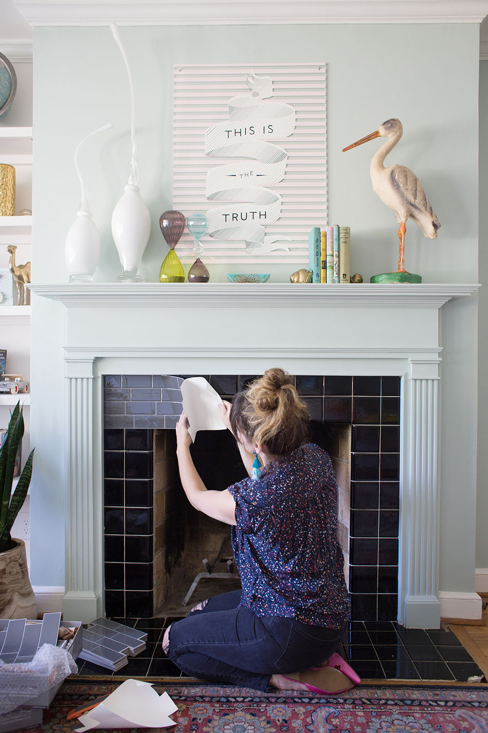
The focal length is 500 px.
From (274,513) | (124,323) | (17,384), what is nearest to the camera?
(274,513)

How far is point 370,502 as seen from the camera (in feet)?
6.53

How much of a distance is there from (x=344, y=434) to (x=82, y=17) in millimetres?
2018

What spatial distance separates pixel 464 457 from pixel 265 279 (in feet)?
3.56

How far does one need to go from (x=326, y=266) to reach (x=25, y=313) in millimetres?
1372

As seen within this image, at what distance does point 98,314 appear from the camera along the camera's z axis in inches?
77.0

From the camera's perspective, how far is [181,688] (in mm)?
1583

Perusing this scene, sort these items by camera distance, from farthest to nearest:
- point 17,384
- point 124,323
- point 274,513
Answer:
point 17,384, point 124,323, point 274,513

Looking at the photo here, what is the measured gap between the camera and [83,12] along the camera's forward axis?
6.54 feet

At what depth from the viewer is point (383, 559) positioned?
1989 mm

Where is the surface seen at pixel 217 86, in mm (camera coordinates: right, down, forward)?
(-107, -1147, 2033)

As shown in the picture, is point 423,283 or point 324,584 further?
point 423,283

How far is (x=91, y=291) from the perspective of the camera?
1877 millimetres

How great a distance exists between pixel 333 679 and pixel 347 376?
1.04 m

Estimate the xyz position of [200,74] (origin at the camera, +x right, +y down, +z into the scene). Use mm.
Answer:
(-179, -1195, 2029)

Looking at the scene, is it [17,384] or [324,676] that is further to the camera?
[17,384]

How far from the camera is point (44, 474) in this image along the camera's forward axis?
205 cm

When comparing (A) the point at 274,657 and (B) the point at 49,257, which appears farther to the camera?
(B) the point at 49,257

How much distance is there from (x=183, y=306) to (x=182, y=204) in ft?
1.48

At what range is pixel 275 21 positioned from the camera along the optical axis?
2.00 m

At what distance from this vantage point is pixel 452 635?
1.92 metres

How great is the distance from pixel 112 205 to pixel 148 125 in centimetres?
36

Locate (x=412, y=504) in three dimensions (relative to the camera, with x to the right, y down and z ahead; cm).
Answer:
(67, 55, 198)
